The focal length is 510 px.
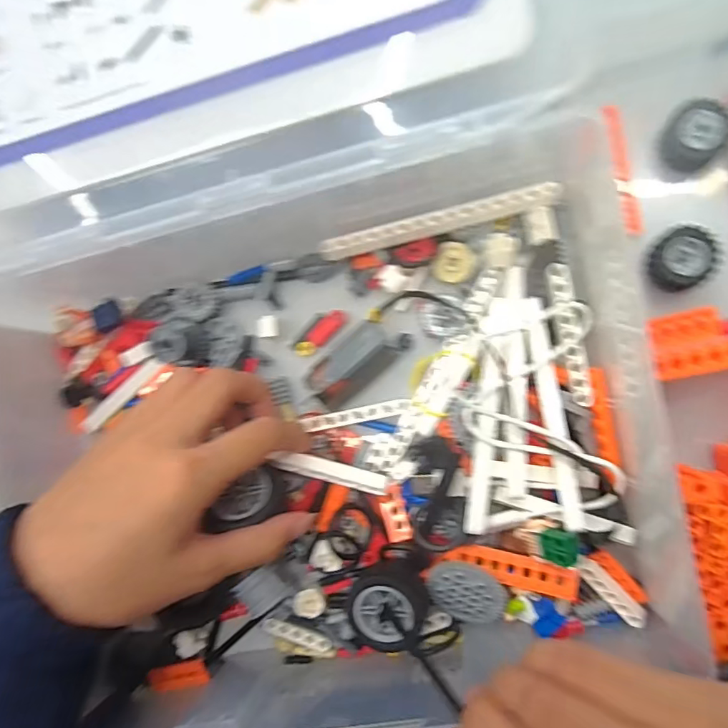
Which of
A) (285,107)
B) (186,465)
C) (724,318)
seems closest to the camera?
(186,465)

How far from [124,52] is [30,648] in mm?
237

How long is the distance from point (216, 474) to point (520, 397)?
148 millimetres

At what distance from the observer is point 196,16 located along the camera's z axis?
0.23 meters

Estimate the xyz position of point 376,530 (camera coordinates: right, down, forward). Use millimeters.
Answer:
(7, 91, 268)

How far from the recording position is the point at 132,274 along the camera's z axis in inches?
11.74

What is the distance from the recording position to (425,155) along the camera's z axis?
0.22 meters

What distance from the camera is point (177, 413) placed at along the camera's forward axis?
22.5 cm

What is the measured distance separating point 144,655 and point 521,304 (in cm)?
29.5

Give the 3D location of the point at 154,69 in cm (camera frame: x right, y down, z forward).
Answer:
(-8.6, -12.0, 23.4)

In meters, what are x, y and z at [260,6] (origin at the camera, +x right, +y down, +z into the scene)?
(-0.040, -0.139, 0.223)

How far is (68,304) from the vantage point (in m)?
0.29

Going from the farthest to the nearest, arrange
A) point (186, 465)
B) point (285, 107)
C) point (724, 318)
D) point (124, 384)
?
point (124, 384), point (724, 318), point (285, 107), point (186, 465)

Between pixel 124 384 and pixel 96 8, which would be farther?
pixel 124 384

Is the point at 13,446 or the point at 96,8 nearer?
the point at 96,8

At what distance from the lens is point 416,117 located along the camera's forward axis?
219 mm

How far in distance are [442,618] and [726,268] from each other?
0.765 feet

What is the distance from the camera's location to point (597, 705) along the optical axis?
0.14 m

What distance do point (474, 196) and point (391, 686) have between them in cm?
26.6

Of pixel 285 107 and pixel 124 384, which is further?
pixel 124 384

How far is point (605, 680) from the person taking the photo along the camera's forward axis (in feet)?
0.48

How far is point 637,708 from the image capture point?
0.453 ft

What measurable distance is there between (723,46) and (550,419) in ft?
0.65
